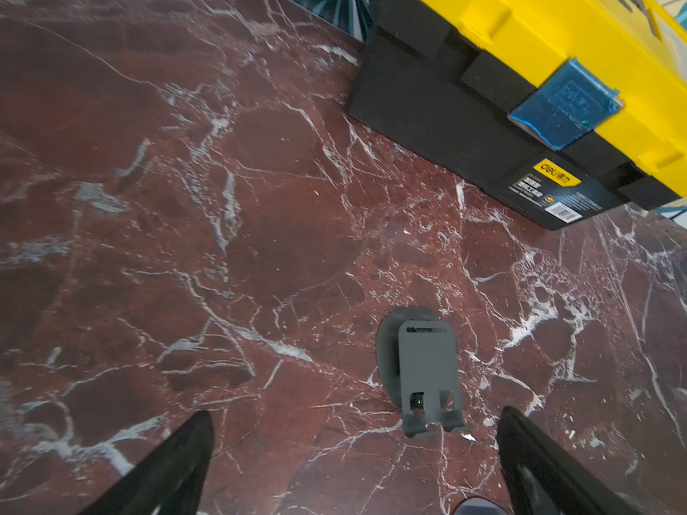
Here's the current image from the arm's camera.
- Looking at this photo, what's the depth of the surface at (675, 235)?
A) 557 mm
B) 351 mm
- A)
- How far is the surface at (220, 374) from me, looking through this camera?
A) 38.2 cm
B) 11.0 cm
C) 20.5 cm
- C)
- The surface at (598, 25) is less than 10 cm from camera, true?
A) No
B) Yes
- A)
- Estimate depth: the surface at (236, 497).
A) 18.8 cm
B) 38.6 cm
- A)
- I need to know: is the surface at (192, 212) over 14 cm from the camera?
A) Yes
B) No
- A)
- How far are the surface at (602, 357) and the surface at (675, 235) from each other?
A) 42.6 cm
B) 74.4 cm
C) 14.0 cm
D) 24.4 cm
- A)
